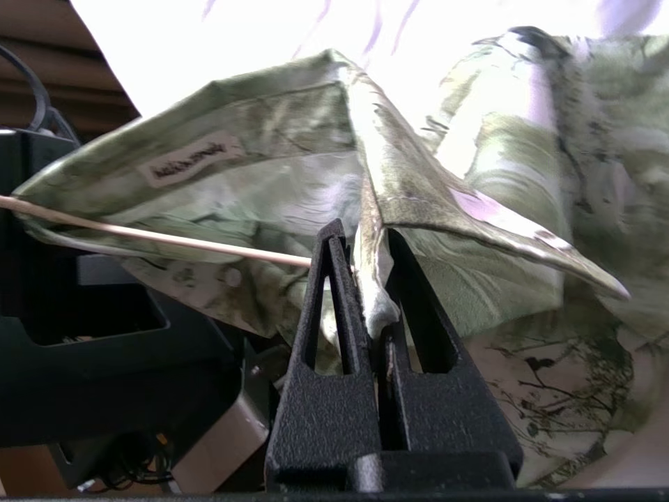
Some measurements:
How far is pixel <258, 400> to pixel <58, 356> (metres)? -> 0.201
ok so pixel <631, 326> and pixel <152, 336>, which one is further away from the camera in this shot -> pixel <152, 336>
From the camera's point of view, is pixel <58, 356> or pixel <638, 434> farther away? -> pixel <58, 356>
